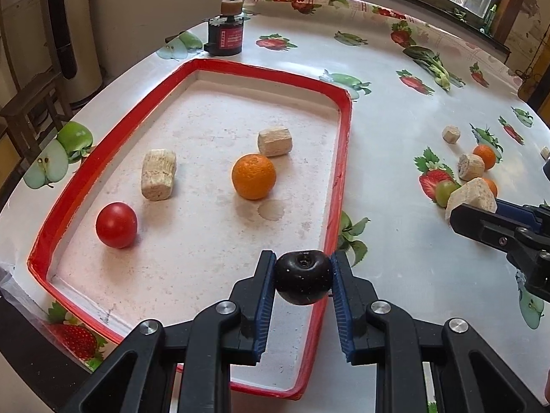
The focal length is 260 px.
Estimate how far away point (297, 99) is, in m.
0.301
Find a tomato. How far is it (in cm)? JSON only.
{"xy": [117, 221], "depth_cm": 14.0}
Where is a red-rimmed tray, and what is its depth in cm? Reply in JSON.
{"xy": [267, 93], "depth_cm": 30.0}
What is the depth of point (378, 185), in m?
0.241
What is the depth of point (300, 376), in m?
0.116
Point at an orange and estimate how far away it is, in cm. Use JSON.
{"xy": [252, 175], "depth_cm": 18.5}
